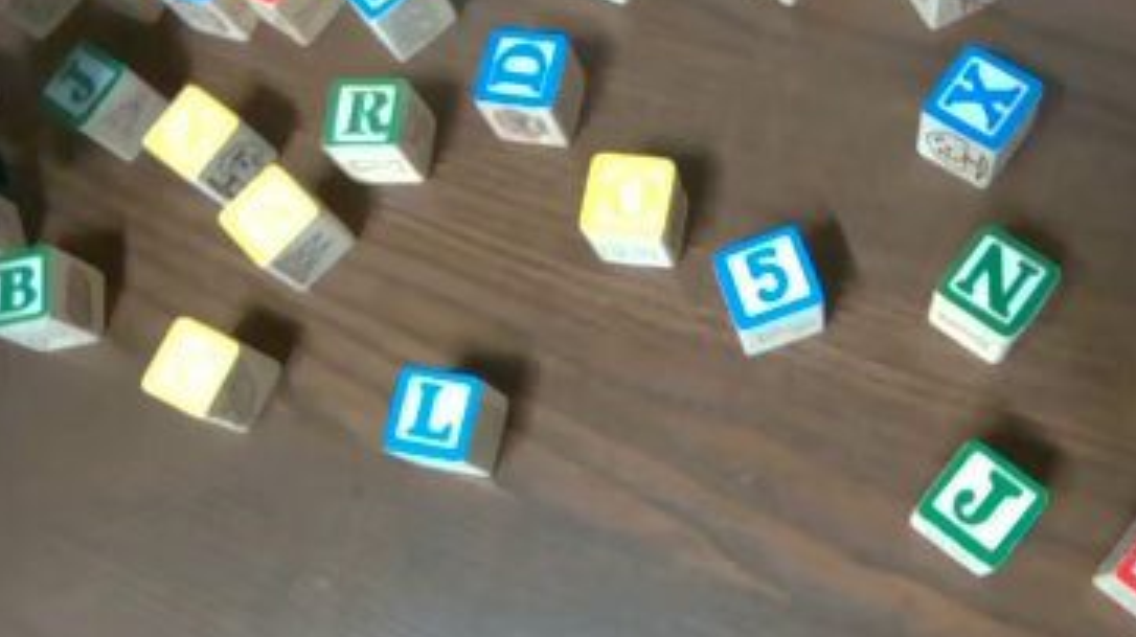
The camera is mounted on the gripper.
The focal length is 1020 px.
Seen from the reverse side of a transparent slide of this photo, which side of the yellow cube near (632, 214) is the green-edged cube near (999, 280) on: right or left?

Left.

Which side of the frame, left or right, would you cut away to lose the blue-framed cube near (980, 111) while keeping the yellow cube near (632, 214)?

Right.

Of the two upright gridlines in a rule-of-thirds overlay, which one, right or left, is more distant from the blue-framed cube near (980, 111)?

Left.

